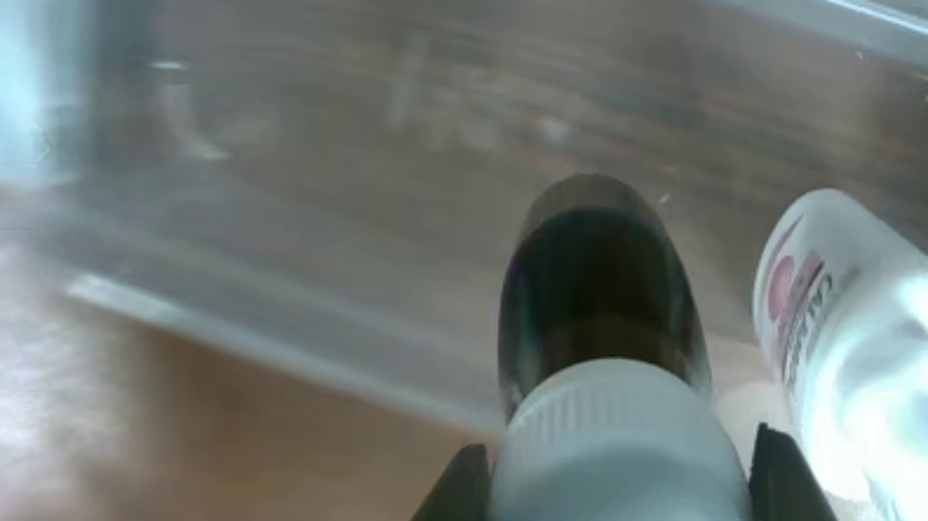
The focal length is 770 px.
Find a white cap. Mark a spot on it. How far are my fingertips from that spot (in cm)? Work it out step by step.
Where the fingertips would meet: pixel (571, 485), depth: about 9.5 cm
White cap: pixel (619, 486), depth: about 7.5 cm
Forward = object depth - fingertip depth = 7.5 - 9.5 = -2.0 cm
Right of the fingertips: about 0.5 cm
Down from the fingertips: about -0.7 cm
Straight-line distance = sqrt(forward^2 + right^2 + down^2) = sqrt((-2.0)^2 + 0.5^2 + (-0.7)^2) = 2.2 cm
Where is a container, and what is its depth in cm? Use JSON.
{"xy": [370, 19], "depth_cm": 27.5}
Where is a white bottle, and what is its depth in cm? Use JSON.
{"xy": [858, 310], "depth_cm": 18.2}
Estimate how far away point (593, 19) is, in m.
0.267
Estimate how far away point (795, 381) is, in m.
0.201
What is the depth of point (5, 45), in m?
0.258
